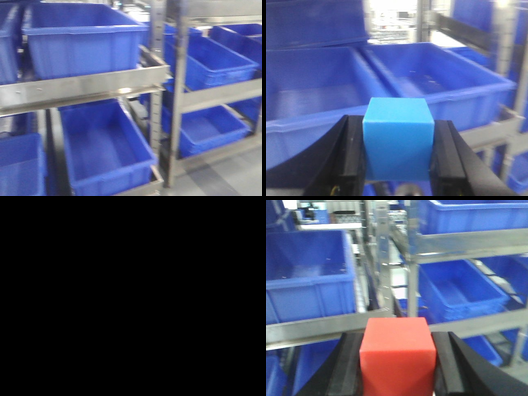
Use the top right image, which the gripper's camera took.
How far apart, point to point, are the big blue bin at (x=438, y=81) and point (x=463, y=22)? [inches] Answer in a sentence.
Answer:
The straight-line distance between the big blue bin at (x=438, y=81) and point (x=463, y=22) is 13.2 in.
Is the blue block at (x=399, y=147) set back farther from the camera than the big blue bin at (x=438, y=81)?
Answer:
No.
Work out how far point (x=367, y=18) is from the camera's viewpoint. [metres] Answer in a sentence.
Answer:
Point (x=367, y=18) appears at a camera distance of 0.825 m.
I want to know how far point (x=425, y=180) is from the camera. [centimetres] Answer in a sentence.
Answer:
The camera is separated from point (x=425, y=180) by 11.0 cm.
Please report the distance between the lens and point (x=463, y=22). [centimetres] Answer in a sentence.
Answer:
Point (x=463, y=22) has a depth from the camera of 100.4 cm.
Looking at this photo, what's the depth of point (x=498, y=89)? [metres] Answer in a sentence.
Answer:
Point (x=498, y=89) appears at a camera distance of 0.579 m.
